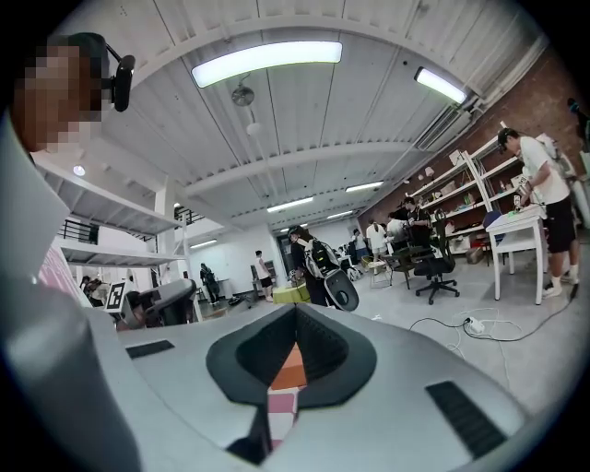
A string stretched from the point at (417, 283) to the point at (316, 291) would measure 2.15 m.
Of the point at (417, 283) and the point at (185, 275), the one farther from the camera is the point at (185, 275).
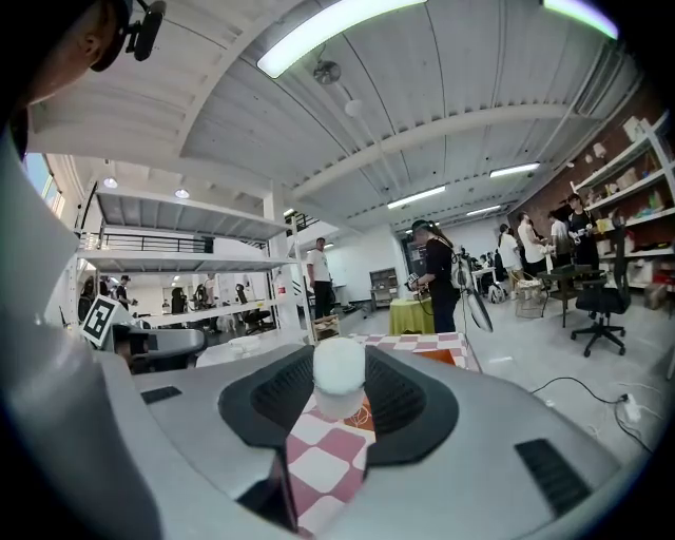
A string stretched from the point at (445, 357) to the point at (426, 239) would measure 1.32 m.
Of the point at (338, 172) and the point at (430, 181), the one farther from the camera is the point at (430, 181).
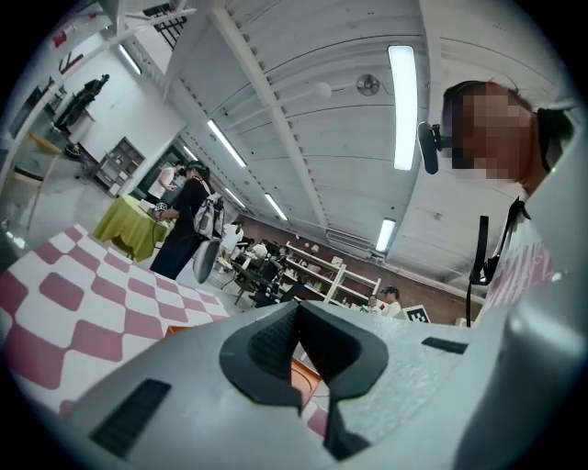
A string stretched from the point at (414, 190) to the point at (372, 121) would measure 1.07 m.
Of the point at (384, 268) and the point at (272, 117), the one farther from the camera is the point at (384, 268).
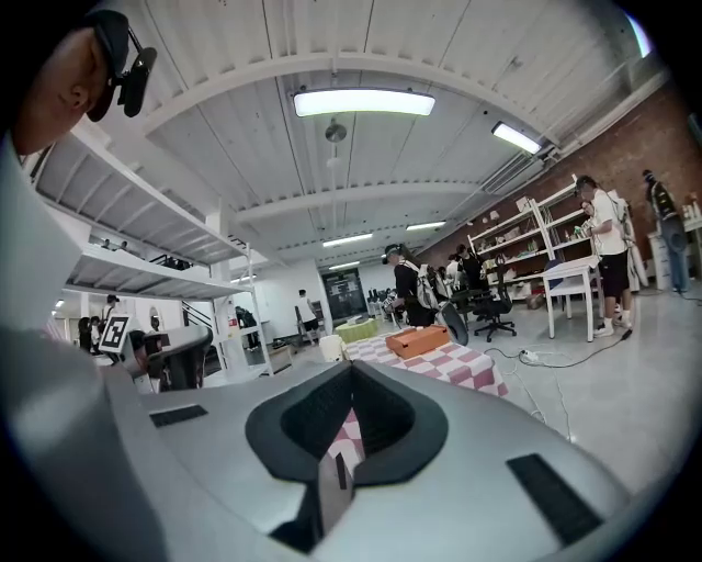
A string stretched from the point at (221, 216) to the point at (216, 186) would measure 0.45 m.
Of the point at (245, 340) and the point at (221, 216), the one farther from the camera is the point at (245, 340).
